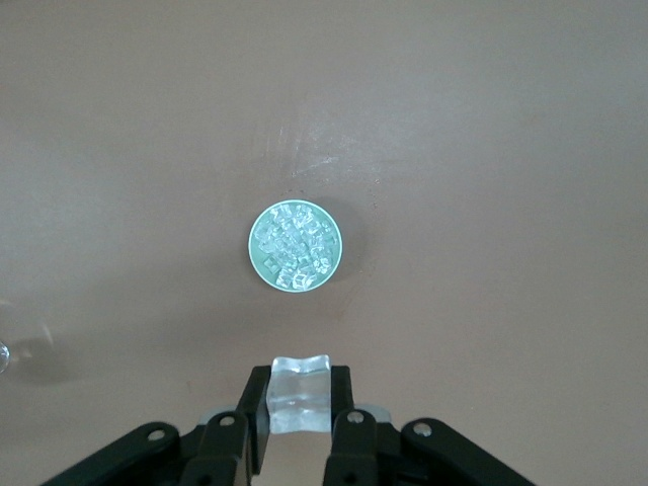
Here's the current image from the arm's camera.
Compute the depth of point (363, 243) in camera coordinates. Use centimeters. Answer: 62 centimeters, roughly.
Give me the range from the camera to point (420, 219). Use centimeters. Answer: Estimated at 61 centimeters.
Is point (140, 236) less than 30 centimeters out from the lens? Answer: no
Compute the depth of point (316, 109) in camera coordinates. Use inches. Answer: I'd estimate 23 inches.
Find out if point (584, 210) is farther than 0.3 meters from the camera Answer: yes
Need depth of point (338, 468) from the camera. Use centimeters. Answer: Approximately 9 centimeters.
